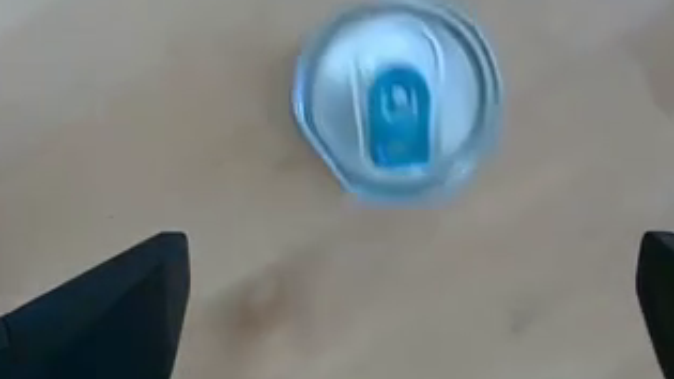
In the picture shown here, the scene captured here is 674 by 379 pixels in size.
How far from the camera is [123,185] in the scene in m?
0.293

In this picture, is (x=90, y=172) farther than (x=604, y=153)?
No

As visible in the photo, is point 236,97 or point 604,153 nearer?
point 236,97

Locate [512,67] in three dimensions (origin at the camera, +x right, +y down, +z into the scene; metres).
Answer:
(0.079, -0.055, 0.307)

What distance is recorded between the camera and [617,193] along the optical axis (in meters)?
0.326

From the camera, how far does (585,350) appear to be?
13.35 inches

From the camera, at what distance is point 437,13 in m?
0.298

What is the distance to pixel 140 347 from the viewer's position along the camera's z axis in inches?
3.50

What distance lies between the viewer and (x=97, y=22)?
0.279 m

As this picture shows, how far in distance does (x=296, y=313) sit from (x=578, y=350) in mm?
139

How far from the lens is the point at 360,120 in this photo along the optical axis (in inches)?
11.84

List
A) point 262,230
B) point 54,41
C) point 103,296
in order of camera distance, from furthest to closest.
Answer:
point 262,230, point 54,41, point 103,296

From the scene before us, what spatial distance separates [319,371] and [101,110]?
150 mm

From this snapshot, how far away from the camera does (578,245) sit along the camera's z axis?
0.328 metres

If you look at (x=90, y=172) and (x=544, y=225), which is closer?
(x=90, y=172)

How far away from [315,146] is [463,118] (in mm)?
67

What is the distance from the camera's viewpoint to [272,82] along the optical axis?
294mm

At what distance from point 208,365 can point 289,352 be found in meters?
0.036

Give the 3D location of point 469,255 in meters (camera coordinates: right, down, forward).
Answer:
(0.061, 0.030, 0.321)

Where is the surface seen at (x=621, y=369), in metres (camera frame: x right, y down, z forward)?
(0.140, 0.088, 0.344)

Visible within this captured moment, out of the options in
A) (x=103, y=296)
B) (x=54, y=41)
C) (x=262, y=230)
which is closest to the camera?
(x=103, y=296)

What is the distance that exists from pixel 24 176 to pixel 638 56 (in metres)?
0.276

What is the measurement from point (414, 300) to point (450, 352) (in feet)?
0.103
